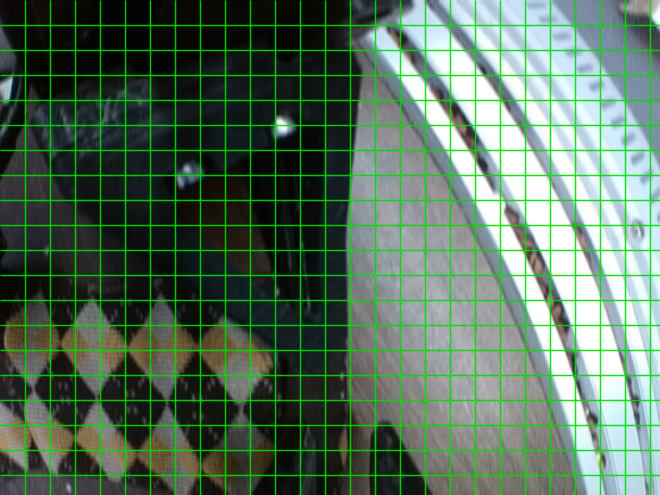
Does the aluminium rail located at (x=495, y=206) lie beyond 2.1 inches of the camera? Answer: Yes
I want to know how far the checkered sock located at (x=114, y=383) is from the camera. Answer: 3.9 inches
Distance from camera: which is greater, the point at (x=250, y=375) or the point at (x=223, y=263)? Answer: The point at (x=250, y=375)
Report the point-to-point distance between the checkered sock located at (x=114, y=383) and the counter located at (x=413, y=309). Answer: 4.3 inches
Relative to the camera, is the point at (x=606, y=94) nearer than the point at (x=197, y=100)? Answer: No
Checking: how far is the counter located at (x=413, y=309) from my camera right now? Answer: 4.6 inches
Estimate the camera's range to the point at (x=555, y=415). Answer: 4.5 inches
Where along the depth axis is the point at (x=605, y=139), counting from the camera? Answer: 5.1 inches
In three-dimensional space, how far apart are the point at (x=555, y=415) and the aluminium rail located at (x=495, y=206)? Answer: 3.6 inches
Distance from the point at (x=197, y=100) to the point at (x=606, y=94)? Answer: 7.7 inches
